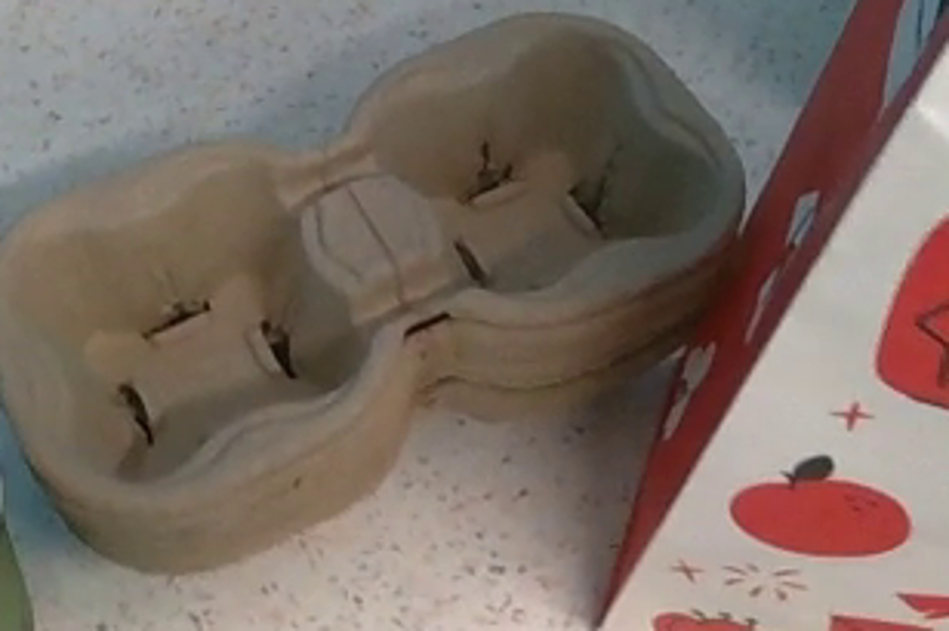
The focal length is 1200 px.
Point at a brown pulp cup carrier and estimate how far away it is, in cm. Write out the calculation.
Location: (220, 324)
Edge pixels: (15, 430), (727, 145)
Apparent size = sqrt((727 - 15)^2 + (430 - 145)^2) = 767 px
True size ≈ 21.1 cm
Distance from the camera = focal length * true size / apparent size = 1200 * 21.1 / 767 = 33.0 cm
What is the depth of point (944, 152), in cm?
17.8
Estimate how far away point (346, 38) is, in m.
0.50
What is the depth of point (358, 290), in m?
0.32
